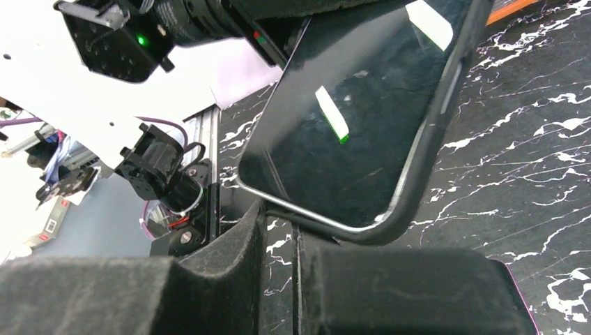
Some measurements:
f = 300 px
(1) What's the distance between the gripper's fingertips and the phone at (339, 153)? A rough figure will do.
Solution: roughly 0.06 m
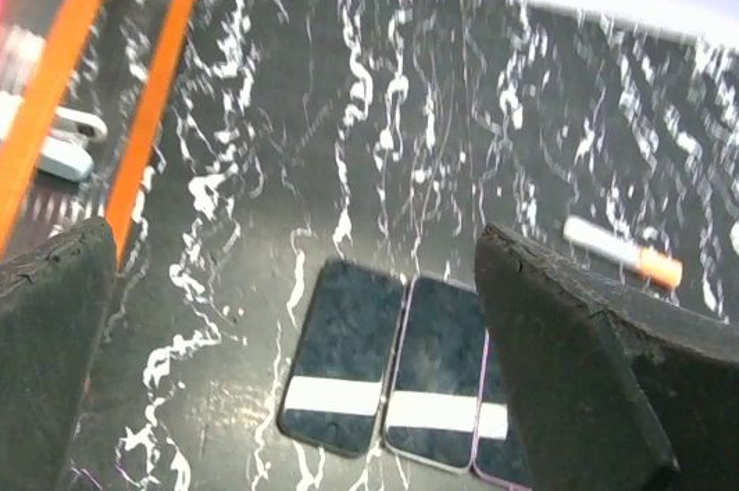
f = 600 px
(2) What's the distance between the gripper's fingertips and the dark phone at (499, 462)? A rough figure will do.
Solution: roughly 0.40 m
